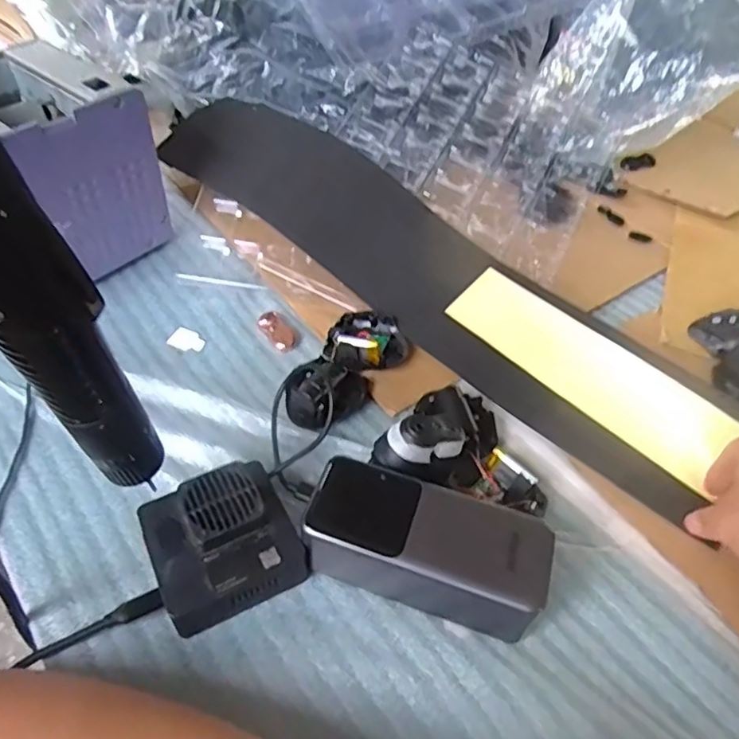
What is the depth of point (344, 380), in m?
0.421
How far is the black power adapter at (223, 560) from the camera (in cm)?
33.8
